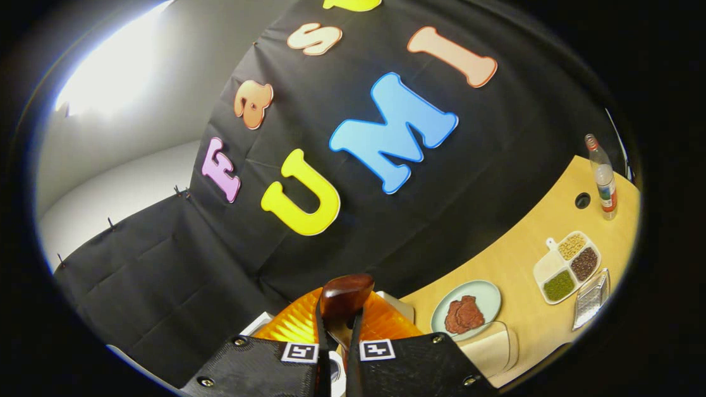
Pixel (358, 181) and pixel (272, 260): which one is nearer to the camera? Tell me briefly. Going with pixel (358, 181).
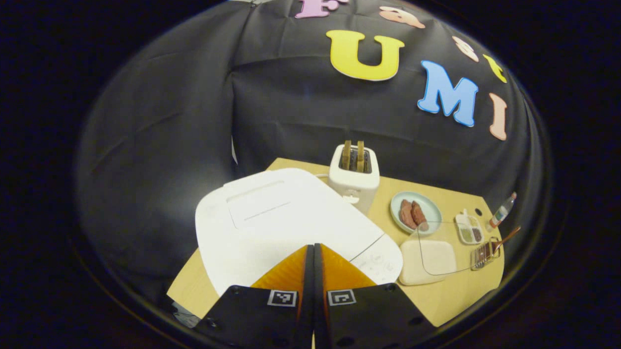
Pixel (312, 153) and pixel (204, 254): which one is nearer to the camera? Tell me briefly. Going with pixel (204, 254).
